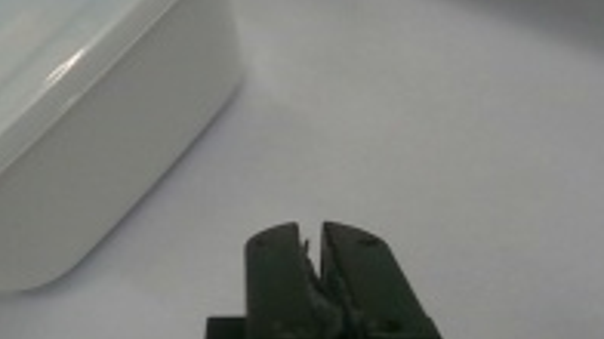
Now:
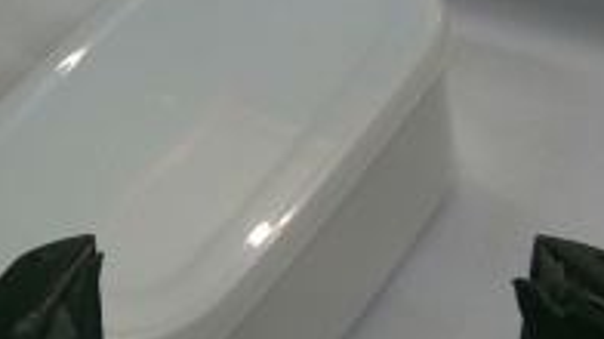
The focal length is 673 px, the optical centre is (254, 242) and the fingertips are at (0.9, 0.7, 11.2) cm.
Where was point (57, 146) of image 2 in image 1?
out of view
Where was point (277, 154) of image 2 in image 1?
[45, 34]
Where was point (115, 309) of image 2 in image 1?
out of view
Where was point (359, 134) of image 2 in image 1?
[118, 18]
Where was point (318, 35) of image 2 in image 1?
out of view
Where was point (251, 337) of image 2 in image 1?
[22, 204]
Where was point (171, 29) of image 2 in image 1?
out of view
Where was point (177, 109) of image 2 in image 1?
out of view
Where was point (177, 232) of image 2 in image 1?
out of view
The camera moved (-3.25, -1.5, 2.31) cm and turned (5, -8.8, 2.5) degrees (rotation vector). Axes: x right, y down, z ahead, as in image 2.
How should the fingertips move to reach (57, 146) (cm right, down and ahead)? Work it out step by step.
Match in image 1: out of view, so can't triangulate
Depth by eye ~ 18.1 cm
Right of the camera = (x - centre x) * depth / focal length = (57 - 254) * 18.1 / 673 = -5.3 cm
Down from the camera = (y - centre y) * depth / focal length = (146 - 242) * 18.1 / 673 = -2.6 cm
Offset = (right, down, depth) - fingertips = (-5.3, -2.6, 18.1) - (0.9, 0.7, 11.2) = (-6.2, -3.3, 6.9) cm
Between the fingers? no
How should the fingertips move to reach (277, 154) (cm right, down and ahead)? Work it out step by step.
Match in image 1: (45, 34)
Lens distortion: small
Without the rotation = (45, 34) rotated by (-5, 8.8, -2.5) degrees = (150, 109)
Shift in x = 150 - 277 = -127 px
Pixels from centre = 150 - 254 = -104 px
Depth = (focal length * move right - pixels from centre * move ahead) / shift = (673 * (-3.25) - (-104) * 2.31) / (-127) = (-2187.25 - (-240.24)) / (-127) = -1947.01 / (-127) = 15.3 cm
Right of the camera = (x - centre x) * depth / focal length = (277 - 254) * 15.3 / 673 = 0.5 cm
Down from the camera = (y - centre y) * depth / focal length = (154 - 242) * 15.3 / 673 = -2.0 cm
Offset = (right, down, depth) - fingertips = (0.5, -2.0, 15.3) - (0.9, 0.7, 11.2) = (-0.4, -2.7, 4.1) cm
Between the fingers? no
